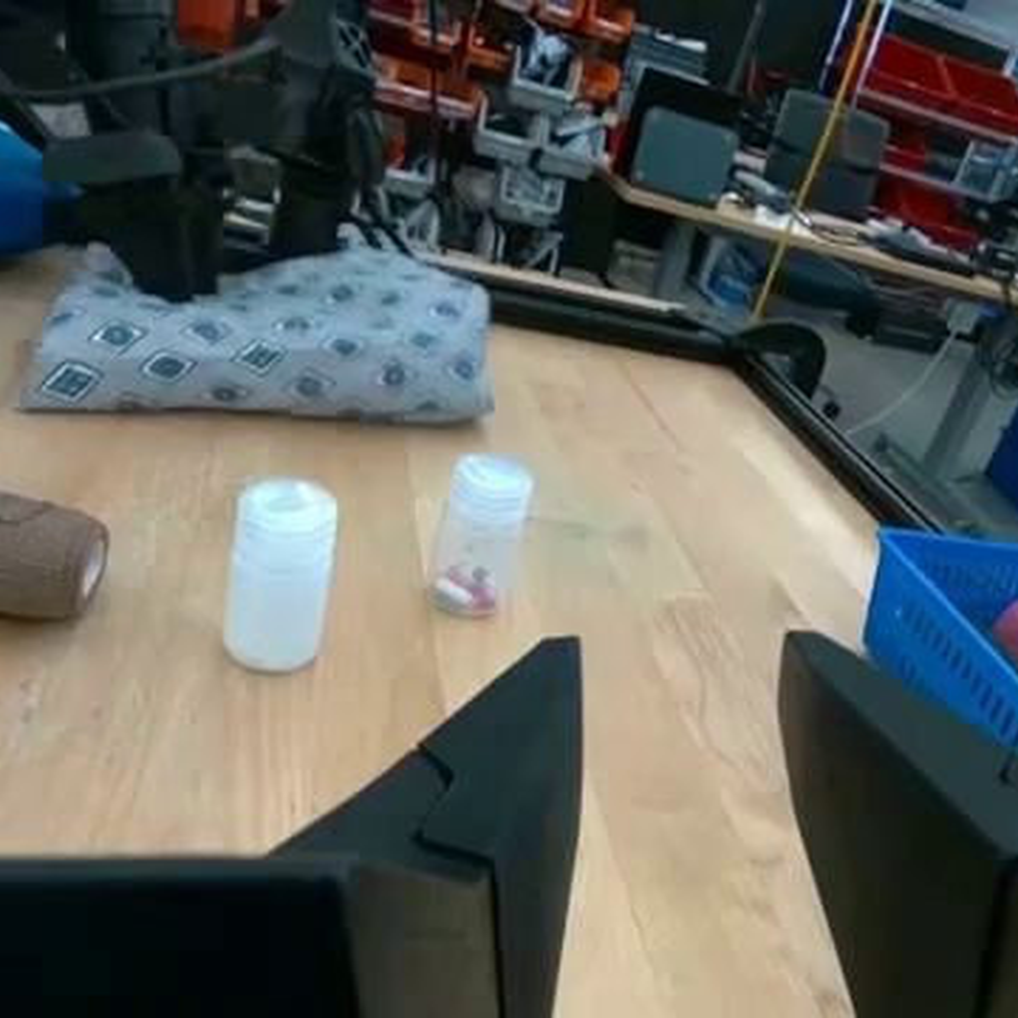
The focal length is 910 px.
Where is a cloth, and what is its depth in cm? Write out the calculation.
Position in the image: (337, 335)
Opposite edges: (46, 323), (484, 337)
Span in the image = sqrt((484 - 46)^2 + (337 - 323)^2) = 438 px
True span ≈ 22.1 cm
Depth = focal length * true span / span in the image = 910 * 22.1 / 438 = 45.9 cm
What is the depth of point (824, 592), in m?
0.48
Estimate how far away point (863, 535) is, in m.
0.56
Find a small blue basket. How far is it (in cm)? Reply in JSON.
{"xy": [960, 569], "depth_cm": 44.4}
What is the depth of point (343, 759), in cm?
29.5
